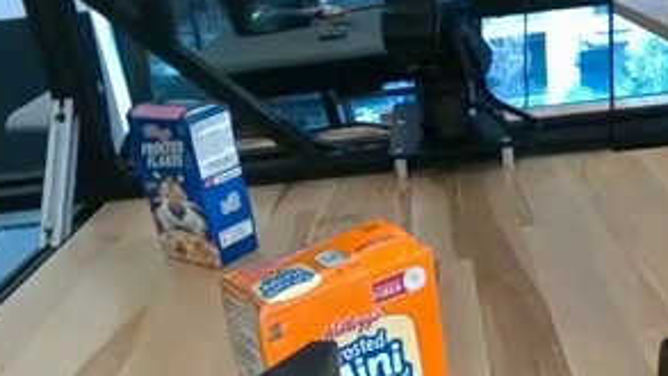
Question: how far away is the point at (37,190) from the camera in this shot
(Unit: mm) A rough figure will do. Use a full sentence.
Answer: The point at (37,190) appears at a camera distance of 816 millimeters.

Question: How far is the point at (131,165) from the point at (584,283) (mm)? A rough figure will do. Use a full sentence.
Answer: Taking depth into account, the point at (131,165) and the point at (584,283) are 505 millimeters apart.

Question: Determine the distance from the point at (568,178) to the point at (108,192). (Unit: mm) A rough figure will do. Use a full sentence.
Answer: The direct distance between the point at (568,178) and the point at (108,192) works out to 466 millimeters.

